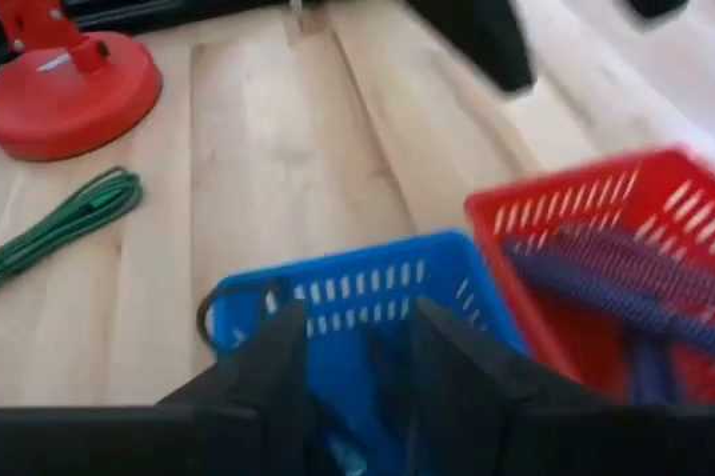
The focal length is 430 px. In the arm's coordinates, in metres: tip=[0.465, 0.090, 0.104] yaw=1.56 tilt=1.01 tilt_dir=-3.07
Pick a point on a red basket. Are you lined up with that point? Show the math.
Red basket: at (648, 192)
Going straight down, the gripper lands at: (374, 423)
Offset right in the image ~ 0.145 m
Offset up in the image ~ 0.100 m
Image right, in the arm's axes = (cos(yaw), sin(yaw)) = (cos(1.56), sin(1.56)) = (0.011, 1.000)
Image up, in the arm's axes = (-sin(yaw), cos(yaw)) = (-1.000, 0.011)
Move = offset right * image right + offset up * image up = 0.145 * (0.011, 1.000) + 0.100 * (-1.000, 0.011) = (-0.098, 0.146) m
Goal = tip + move = (0.465, 0.090) + (-0.098, 0.146) = (0.367, 0.236) m
Distance to move = sqrt((-0.098)**2 + 0.146**2) = 0.176 m
Lined up (within 0.02 m)? 0.176 >= 0.02, so no
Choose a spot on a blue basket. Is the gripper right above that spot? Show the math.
Blue basket: at (358, 287)
Going straight down, the gripper lands at: (374, 423)
Offset right in the image ~ -0.004 m
Offset up in the image ~ 0.053 m
Image right, in the arm's axes = (cos(yaw), sin(yaw)) = (cos(1.56), sin(1.56)) = (0.011, 1.000)
Image up, in the arm's axes = (-sin(yaw), cos(yaw)) = (-1.000, 0.011)
Move = offset right * image right + offset up * image up = -0.004 * (0.011, 1.000) + 0.053 * (-1.000, 0.011) = (-0.053, -0.003) m
Goal = tip + move = (0.465, 0.090) + (-0.053, -0.003) = (0.412, 0.087) m
Distance to move = sqrt((-0.053)**2 + (-0.003)**2) = 0.053 m
Lined up (within 0.02 m)? 0.053 >= 0.02, so no
